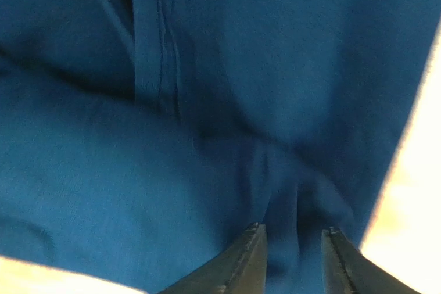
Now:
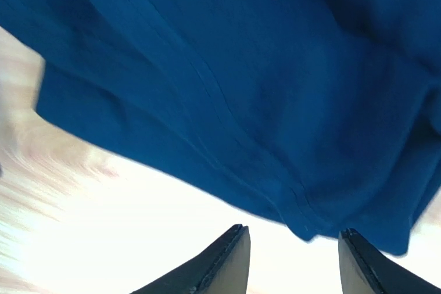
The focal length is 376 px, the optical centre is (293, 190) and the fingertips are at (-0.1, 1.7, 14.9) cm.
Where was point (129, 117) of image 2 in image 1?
[48, 236]
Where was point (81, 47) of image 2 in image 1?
out of view
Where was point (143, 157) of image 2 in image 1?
[73, 267]
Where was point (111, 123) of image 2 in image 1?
[34, 243]
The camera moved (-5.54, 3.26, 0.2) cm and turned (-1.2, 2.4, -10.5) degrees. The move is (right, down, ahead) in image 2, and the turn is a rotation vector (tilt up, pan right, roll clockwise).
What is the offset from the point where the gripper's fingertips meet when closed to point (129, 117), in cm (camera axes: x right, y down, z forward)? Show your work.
In image 1: (48, 236)
Lens distortion: small
With the camera's turn undone = (48, 236) rotated by (1.2, -2.4, 10.5) degrees = (22, 181)
Parallax in x = 22 − 129 = -107 px
Pixels from centre = 22 − 293 = -271 px
Depth = (focal length × move right − pixels from centre × move ahead) / parallax = (376 × (-5.54) − (-271) × 0.2) / (-107) = (-2083.04 − (-54.2)) / (-107) = -2028.84 / (-107) = 19.0 cm
Right of the camera = (x − centre x) × depth / focal length = (129 − 293) × 19.0 / 376 = -8.3 cm
Down from the camera = (y − centre y) × depth / focal length = (117 − 190) × 19.0 / 376 = -3.7 cm
Offset = (right, down, depth) − fingertips = (-8.3, -3.7, 19.0) − (-0.1, 1.7, 14.9) = (-8.2, -5.4, 4.1) cm
Between the fingers? no
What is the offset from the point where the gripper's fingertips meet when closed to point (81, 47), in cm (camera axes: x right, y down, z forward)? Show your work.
In image 1: out of view, so can't triangulate
Depth by eye ≈ 16.5 cm
Right of the camera ≈ -9.4 cm
Down from the camera ≈ -6.4 cm
Offset = (right, down, depth) − fingertips = (-9.4, -6.4, 16.5) − (-0.1, 1.7, 14.9) = (-9.3, -8.1, 1.6) cm
Between the fingers? no
